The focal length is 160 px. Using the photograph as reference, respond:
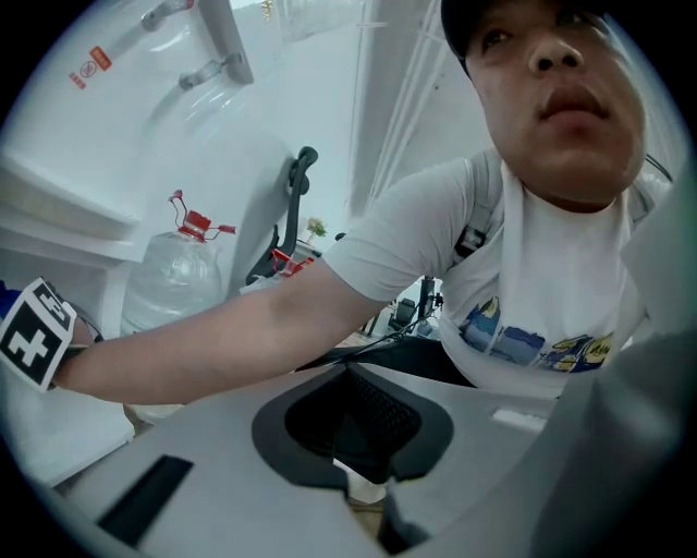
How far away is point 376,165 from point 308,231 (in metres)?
2.364

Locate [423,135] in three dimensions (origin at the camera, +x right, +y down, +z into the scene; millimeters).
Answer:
(1512, -2879, 2512)

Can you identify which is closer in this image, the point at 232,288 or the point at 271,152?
the point at 271,152

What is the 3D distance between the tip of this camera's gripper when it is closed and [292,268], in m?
0.446

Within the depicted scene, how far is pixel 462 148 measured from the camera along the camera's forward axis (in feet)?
7.989

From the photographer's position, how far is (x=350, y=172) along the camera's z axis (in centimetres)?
243.8

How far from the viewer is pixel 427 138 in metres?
2.550

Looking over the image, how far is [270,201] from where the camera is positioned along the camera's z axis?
2.839ft

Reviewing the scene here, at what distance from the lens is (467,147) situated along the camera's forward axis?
235.0 cm

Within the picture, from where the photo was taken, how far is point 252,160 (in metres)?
0.577

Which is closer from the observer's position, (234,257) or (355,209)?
(234,257)

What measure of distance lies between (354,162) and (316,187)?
145.8 centimetres

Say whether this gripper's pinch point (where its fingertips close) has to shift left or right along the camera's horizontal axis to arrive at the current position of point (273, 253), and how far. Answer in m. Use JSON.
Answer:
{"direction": "left", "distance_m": 0.265}

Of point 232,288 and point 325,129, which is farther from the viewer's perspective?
point 325,129

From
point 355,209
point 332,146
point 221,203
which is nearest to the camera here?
point 221,203

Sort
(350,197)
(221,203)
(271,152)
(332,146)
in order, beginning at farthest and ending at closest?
(350,197) > (332,146) > (271,152) > (221,203)

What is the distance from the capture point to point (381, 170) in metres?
2.722

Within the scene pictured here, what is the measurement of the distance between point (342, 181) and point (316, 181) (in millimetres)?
1032

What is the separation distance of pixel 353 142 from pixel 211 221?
7.072 ft

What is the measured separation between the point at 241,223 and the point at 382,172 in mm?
2959

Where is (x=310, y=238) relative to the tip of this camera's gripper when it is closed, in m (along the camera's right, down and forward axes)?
(-0.363, -0.445, 1.428)

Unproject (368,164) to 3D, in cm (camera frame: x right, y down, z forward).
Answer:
(40.6, -224.1, 281.9)

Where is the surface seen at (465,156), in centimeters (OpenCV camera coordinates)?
(250.2, -260.4, 256.5)

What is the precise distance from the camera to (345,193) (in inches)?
109.76

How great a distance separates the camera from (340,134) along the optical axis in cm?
134.1

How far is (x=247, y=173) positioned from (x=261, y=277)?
1.676 feet
